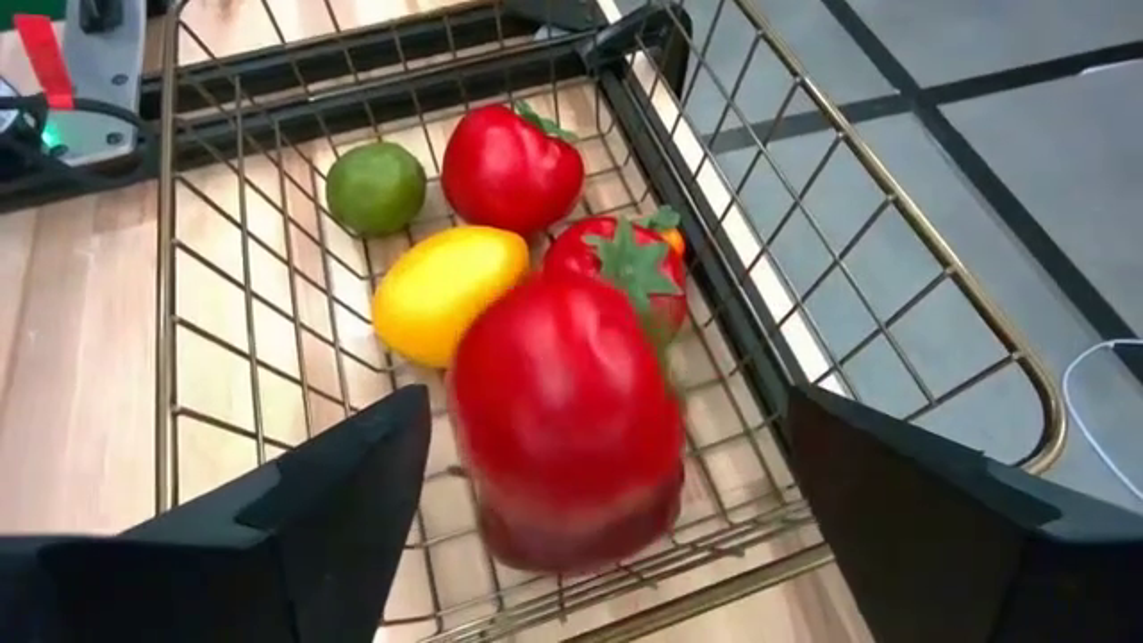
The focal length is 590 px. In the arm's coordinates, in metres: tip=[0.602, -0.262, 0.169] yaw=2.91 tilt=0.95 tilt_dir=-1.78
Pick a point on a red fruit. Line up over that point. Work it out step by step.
Red fruit: at (570, 420)
Spot straight below the gripper: (610, 539)
Error right in the picture ≈ -0.012 m
Error up in the picture ≈ 0.026 m
Picture right, in the arm's axes = (cos(yaw), sin(yaw)) = (cos(2.91), sin(2.91)) = (-0.973, 0.230)
Picture up, in the arm's axes = (-sin(yaw), cos(yaw)) = (-0.230, -0.973)
Move = error right × picture right + error up × picture up = -0.012 × (-0.973, 0.230) + 0.026 × (-0.230, -0.973) = (0.006, -0.028) m
New position = tip + move = (0.602, -0.262) + (0.006, -0.028) = (0.608, -0.290) m
Length of the move = √(0.006² + (-0.028)²) = 0.029 m
Already lined up (within 0.02 m)? 0.029 ≥ 0.02, so no
